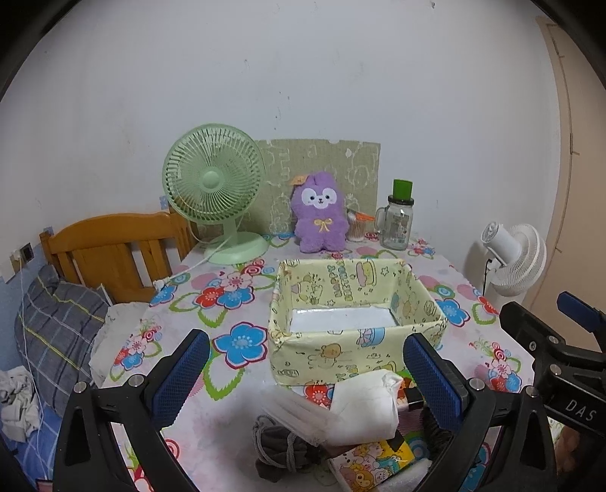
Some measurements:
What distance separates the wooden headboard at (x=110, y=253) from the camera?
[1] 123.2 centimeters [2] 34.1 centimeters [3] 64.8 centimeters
[3]

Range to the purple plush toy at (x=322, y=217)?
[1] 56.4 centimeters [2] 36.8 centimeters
[1]

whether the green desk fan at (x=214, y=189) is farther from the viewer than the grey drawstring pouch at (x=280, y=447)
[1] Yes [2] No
[1]

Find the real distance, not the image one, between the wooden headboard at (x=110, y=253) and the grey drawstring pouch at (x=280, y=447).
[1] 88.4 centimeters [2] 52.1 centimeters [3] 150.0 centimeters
[1]

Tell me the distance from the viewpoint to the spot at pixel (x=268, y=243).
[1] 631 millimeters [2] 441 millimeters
[1]

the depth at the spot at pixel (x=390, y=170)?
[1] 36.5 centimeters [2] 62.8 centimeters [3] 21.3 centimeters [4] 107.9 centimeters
[2]

